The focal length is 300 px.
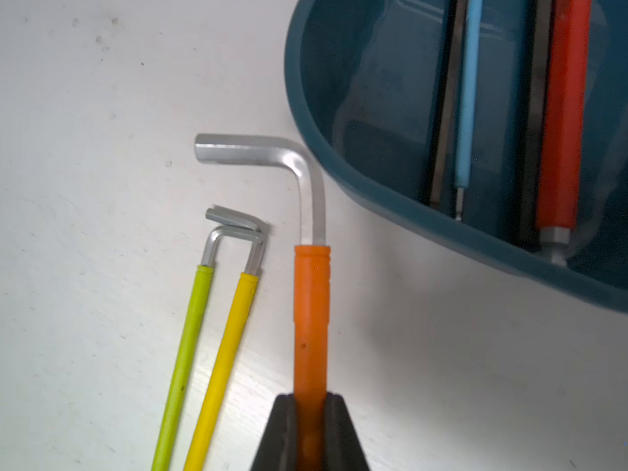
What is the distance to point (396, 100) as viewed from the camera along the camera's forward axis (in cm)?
16.5

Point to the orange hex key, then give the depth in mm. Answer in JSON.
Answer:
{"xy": [311, 321], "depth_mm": 86}

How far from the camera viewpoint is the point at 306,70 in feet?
0.364

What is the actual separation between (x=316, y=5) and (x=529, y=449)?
0.661ft

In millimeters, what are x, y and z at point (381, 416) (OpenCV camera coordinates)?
(33, 84, 148)

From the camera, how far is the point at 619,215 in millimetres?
140

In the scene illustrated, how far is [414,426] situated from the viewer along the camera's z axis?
147 mm

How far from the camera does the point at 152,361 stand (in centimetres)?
15.8

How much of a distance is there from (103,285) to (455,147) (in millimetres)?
205

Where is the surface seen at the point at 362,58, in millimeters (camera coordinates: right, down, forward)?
(26, -89, 166)

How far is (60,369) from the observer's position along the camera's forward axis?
0.523 ft

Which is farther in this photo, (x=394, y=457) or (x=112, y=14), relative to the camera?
(x=112, y=14)

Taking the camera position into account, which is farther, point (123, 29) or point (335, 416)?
point (123, 29)

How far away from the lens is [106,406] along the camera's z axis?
0.156 metres

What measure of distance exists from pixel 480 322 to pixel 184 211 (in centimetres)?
16.5

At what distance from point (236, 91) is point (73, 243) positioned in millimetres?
127

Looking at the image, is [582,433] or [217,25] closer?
[582,433]

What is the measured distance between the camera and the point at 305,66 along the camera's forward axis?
10.7 centimetres
